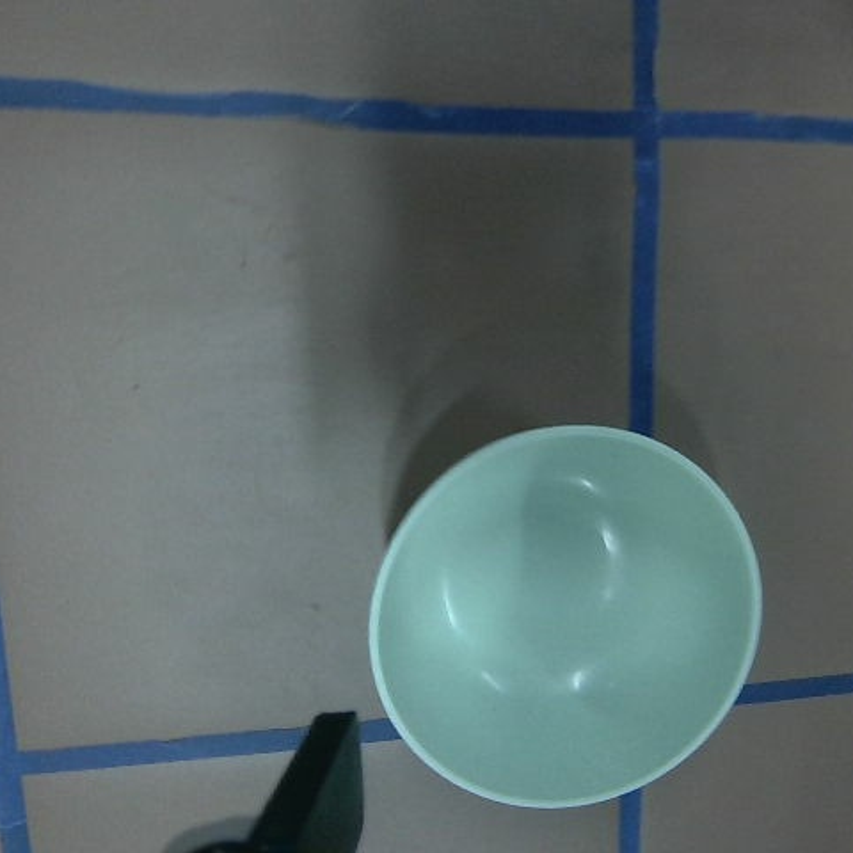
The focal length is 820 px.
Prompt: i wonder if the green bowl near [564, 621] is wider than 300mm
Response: no

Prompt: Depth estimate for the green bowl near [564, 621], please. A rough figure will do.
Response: roughly 33cm

